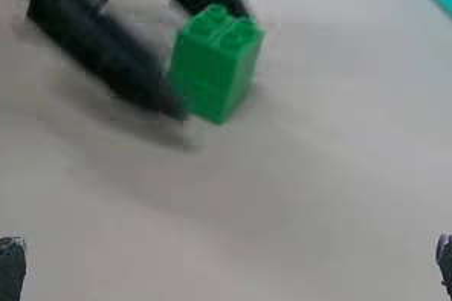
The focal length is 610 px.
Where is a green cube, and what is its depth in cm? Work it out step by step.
Location: (216, 55)
Edges: (198, 114), (227, 13)
Span in the image = √((227 - 198)² + (114 - 13)²) = 105 px
True span ≈ 4.7 cm
Distance from the camera = focal length · true span / span in the image = 610 · 4.7 / 105 = 27.3 cm
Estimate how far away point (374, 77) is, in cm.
32.9
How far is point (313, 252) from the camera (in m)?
0.231
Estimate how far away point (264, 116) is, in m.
0.287
